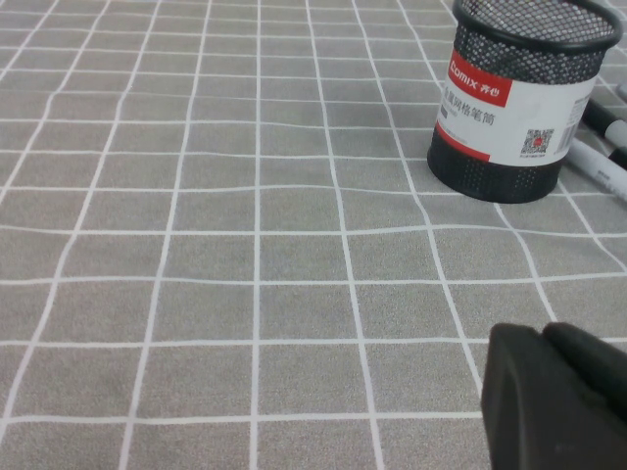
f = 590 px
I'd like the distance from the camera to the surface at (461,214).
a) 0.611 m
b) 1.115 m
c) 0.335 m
c

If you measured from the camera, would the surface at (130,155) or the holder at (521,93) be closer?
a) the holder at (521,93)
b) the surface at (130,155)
a

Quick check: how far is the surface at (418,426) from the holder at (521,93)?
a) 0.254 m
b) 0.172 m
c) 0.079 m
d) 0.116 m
b

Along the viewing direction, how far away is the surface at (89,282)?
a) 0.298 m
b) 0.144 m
a

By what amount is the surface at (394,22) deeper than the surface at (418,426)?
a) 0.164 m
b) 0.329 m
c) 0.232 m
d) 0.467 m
b

